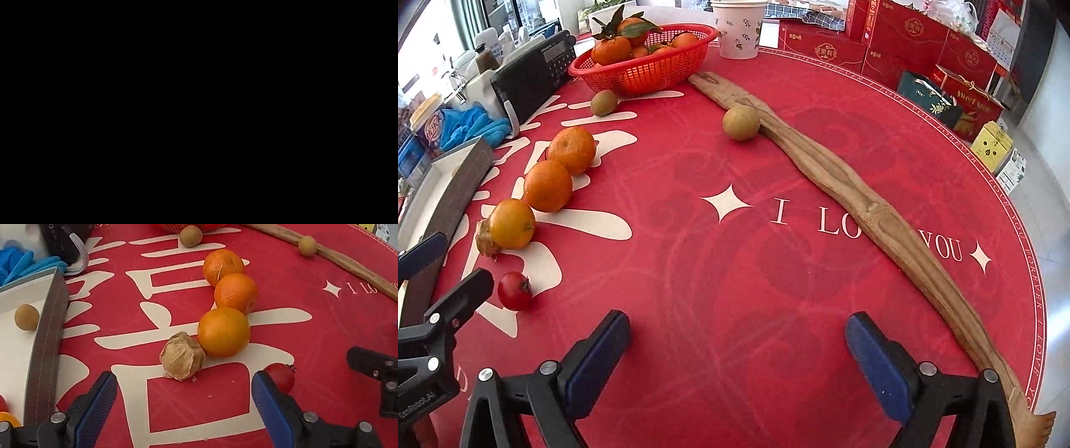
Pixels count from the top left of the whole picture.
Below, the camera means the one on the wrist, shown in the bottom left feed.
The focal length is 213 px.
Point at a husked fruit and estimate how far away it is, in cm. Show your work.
Location: (182, 356)
Opposite edges: (165, 345), (198, 371)
Size in the image = sqrt((198 - 165)^2 + (371 - 345)^2) = 42 px
Physical size ≈ 2.6 cm
Distance = focal length * physical size / size in the image = 213 * 2.6 / 42 = 13.2 cm
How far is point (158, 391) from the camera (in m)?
0.137
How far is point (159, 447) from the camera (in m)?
0.112
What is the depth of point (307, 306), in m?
0.175
